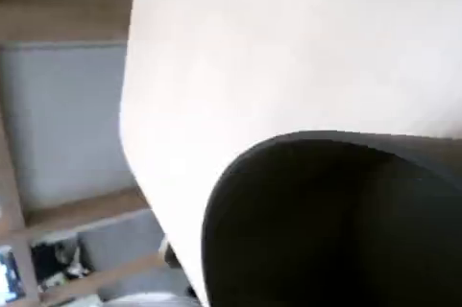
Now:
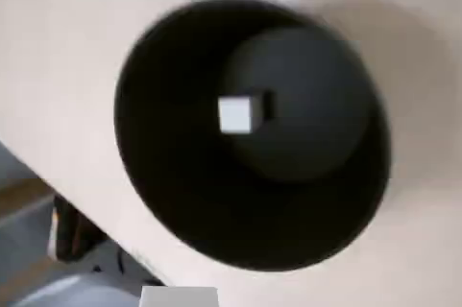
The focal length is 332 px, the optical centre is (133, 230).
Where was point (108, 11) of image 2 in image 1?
[241, 78]
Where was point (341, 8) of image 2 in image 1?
out of view
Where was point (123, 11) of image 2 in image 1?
[258, 82]
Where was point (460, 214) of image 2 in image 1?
out of view
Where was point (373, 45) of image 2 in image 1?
out of view
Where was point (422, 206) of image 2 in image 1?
out of view
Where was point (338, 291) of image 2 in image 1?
out of view
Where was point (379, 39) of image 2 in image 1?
out of view
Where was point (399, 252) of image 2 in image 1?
out of view
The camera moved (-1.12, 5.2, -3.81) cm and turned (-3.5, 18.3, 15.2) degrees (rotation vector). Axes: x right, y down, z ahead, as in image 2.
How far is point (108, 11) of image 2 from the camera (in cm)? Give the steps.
In image 1: (241, 78)
Lens distortion: small
Without the rotation = (241, 78) rotated by (3.5, -18.3, -15.2) degrees = (89, 49)
Parallax in y = 49 - 11 = 38 px
Pixels from centre = 49 - 230 = -181 px
Depth = (focal length * move down - pixels from centre * move ahead) / parallax = (332 * 5.2 - (-181) * (-3.81)) / 38 = (1726.4 - 689.61) / 38 = 1036.79 / 38 = 27.3 cm
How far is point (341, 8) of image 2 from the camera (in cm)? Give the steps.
In image 1: out of view, so can't triangulate
Estimated depth ~ 18.2 cm
